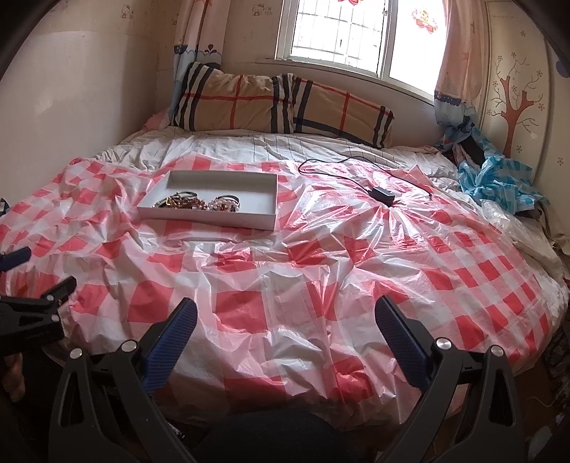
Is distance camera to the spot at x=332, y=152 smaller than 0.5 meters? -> No
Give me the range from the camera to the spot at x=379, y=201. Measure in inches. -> 22.3 inches
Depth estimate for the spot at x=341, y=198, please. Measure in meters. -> 0.498 meters
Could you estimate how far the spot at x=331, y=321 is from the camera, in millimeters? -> 246 millimeters
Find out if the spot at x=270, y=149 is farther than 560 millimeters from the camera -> Yes
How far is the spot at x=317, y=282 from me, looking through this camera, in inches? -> 10.7 inches
